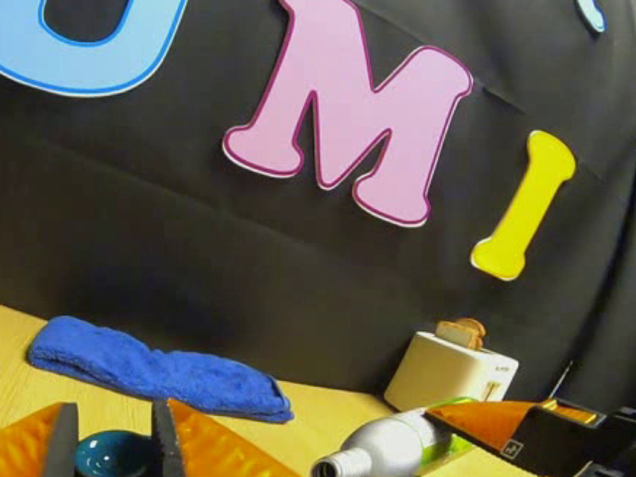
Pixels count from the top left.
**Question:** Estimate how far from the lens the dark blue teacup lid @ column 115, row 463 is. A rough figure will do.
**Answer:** 11 cm

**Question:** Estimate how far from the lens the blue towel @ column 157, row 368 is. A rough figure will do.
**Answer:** 59 cm

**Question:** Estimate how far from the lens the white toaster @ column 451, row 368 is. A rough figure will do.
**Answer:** 78 cm

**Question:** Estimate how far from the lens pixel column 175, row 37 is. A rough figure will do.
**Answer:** 58 cm

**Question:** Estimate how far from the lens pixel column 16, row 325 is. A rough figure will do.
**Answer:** 56 cm

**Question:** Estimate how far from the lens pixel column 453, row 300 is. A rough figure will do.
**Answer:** 89 cm

